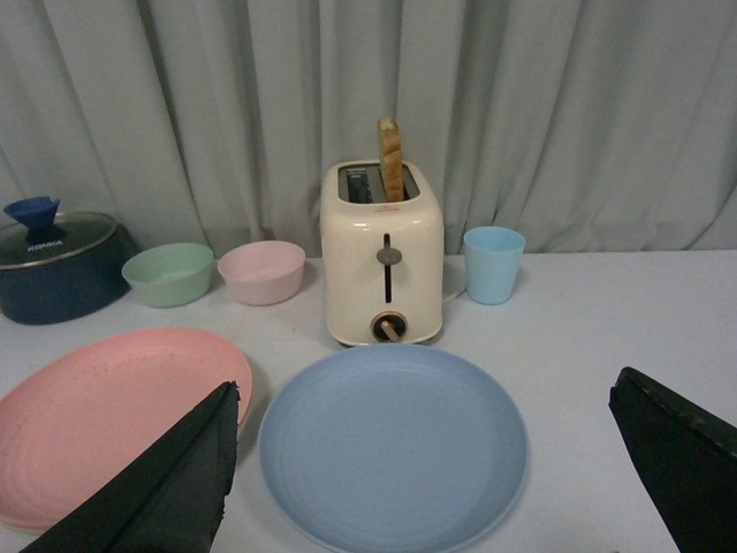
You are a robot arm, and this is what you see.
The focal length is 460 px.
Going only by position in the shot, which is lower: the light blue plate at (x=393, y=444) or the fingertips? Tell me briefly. In the shot, the light blue plate at (x=393, y=444) appears lower than the fingertips.
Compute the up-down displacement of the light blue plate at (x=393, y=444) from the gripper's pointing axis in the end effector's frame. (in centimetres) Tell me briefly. Nudge it 25.1cm down.
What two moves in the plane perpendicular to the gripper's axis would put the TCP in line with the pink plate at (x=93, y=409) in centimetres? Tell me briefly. About 27.5cm to the left and 25.8cm down.
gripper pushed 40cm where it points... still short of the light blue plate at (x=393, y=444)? no
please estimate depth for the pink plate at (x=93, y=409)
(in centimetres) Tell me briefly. The depth is 44.1cm.
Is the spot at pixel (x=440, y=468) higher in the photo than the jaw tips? No.
